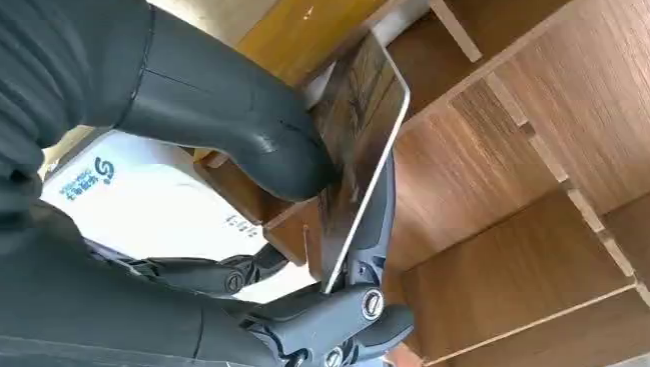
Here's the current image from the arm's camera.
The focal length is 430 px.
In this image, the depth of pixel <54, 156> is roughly 24.0 centimeters.
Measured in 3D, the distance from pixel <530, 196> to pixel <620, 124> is 5.2 centimeters.
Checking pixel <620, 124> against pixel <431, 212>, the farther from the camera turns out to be pixel <431, 212>.
